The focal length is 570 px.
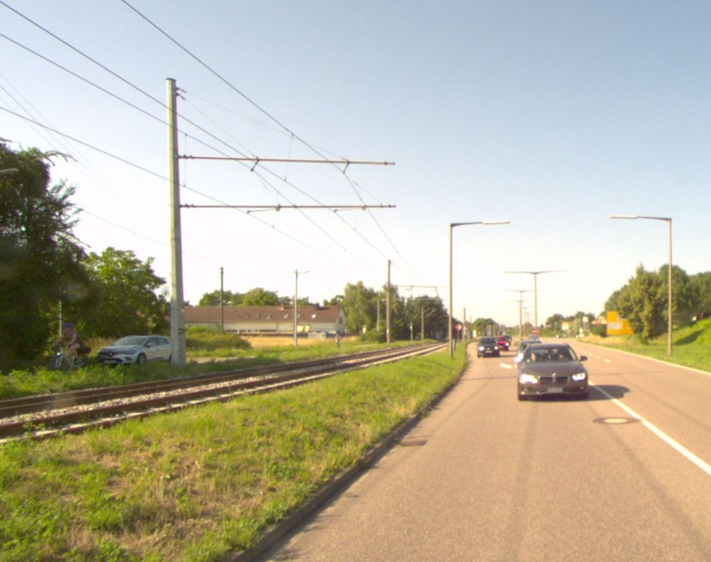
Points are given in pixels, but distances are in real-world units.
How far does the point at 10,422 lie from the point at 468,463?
317 inches

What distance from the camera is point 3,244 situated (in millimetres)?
25903

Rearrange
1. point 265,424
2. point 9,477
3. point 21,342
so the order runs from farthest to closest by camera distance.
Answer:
point 21,342
point 265,424
point 9,477

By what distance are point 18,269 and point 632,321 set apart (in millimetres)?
63111

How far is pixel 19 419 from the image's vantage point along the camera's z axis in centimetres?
1196

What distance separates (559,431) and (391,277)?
6286cm

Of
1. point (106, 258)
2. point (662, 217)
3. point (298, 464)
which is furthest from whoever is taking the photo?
point (106, 258)

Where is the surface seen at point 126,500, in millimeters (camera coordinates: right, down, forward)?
(-1661, 1736, 5056)

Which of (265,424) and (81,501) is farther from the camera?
(265,424)

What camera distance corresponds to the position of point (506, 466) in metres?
7.16

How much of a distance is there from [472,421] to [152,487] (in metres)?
7.35

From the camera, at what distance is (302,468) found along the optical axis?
23.0 ft

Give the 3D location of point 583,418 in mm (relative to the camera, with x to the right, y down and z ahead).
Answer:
(4594, 2751, 10648)

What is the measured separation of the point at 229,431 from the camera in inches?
311

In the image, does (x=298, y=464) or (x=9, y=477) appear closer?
(x=9, y=477)

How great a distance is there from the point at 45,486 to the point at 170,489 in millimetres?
858

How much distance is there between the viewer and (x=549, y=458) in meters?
7.38

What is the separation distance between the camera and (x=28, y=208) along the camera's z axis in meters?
27.2

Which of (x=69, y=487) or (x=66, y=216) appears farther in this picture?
(x=66, y=216)

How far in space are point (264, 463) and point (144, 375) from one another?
14418mm

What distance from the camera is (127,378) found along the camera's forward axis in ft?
63.9

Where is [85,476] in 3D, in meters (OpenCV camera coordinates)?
(-2.21, 1.75, 5.82)

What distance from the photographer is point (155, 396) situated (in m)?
15.4
